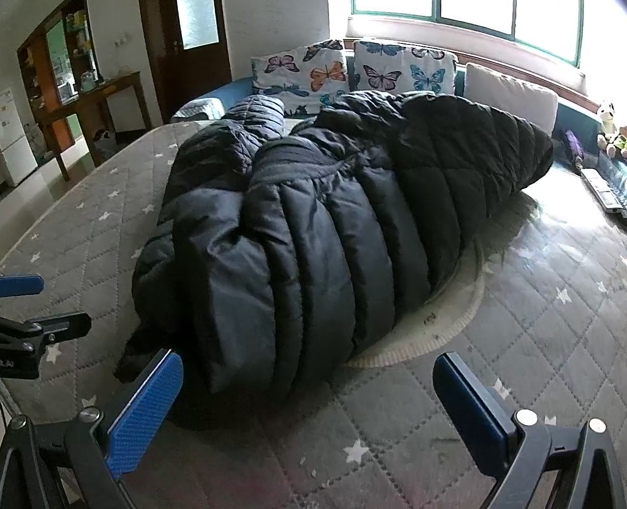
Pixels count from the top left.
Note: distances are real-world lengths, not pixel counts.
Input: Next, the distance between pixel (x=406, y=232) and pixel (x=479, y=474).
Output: about 19.5 centimeters
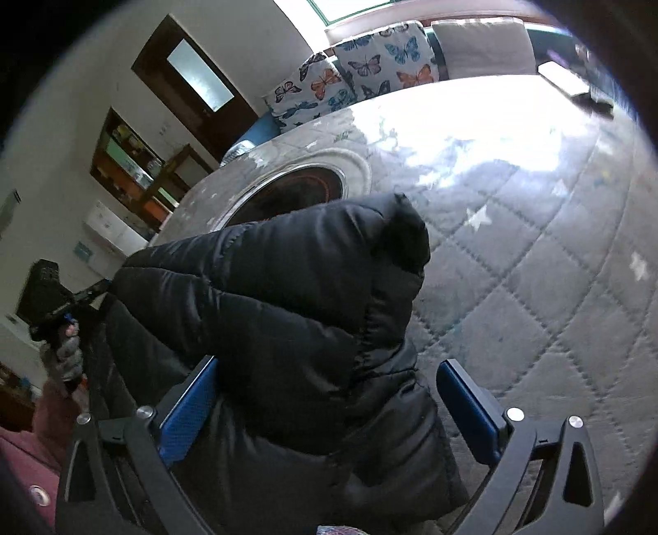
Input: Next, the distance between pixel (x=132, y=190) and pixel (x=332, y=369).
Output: about 467.8 centimeters
